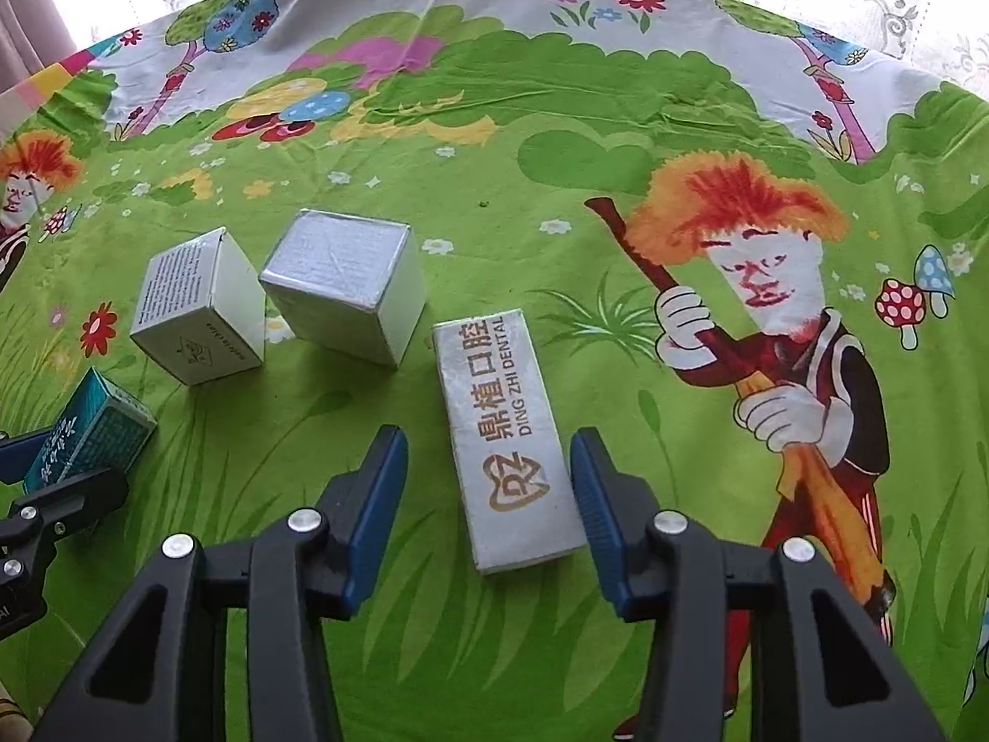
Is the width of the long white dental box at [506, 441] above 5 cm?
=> no
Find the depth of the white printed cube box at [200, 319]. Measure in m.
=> 0.127 m or so.
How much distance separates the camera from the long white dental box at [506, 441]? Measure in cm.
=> 12.3 cm or so.
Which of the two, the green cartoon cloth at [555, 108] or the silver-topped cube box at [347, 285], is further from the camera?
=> The farther one is the green cartoon cloth.
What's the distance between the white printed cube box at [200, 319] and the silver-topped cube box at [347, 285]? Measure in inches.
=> Roughly 2.2 in.
